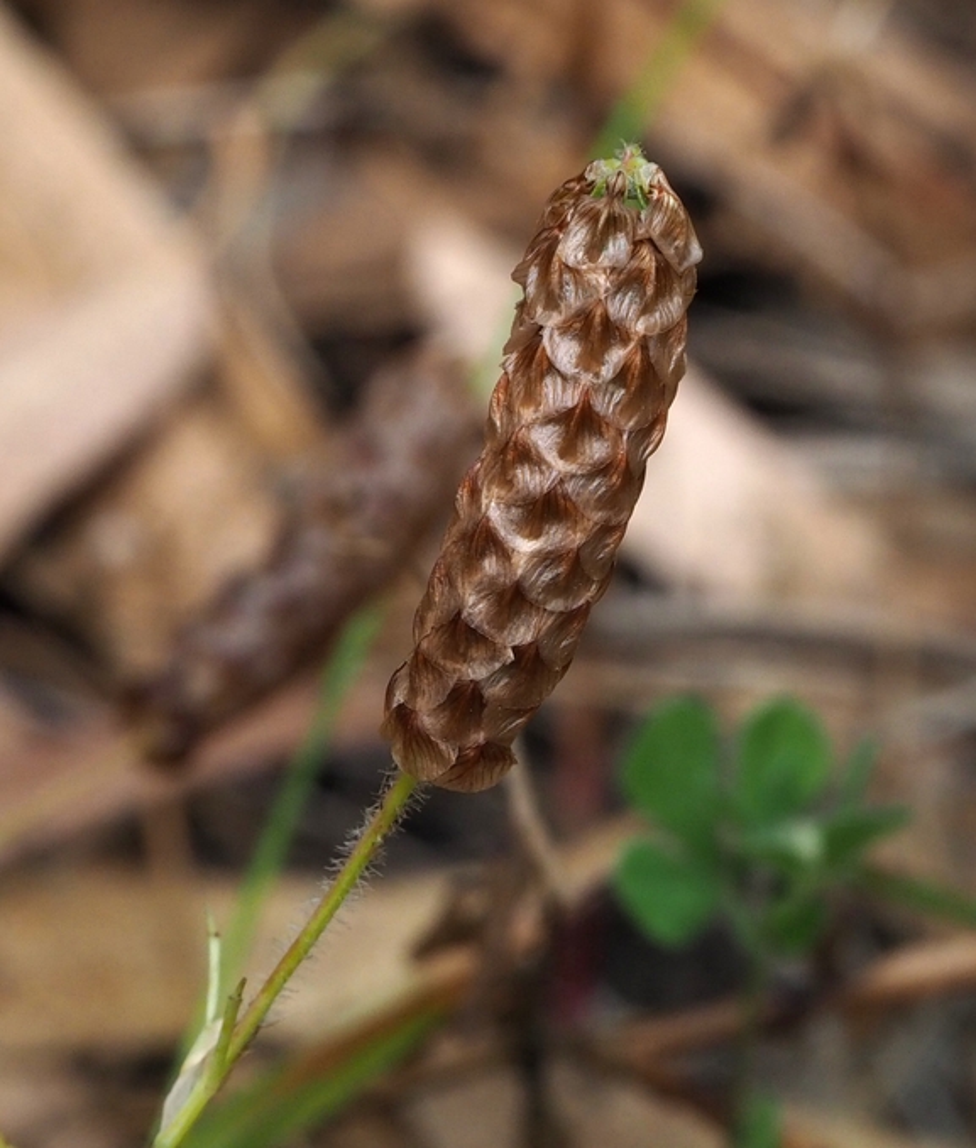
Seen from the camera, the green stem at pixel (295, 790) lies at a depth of 9.2 centimeters.
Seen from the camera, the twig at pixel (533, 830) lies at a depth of 8.5 centimeters.
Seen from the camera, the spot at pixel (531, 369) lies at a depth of 5.9 centimeters.
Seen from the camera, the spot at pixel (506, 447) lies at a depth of 5.9 centimeters.
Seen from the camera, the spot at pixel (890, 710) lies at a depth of 11.0 centimeters.
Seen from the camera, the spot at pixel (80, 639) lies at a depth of 11.4 centimeters.
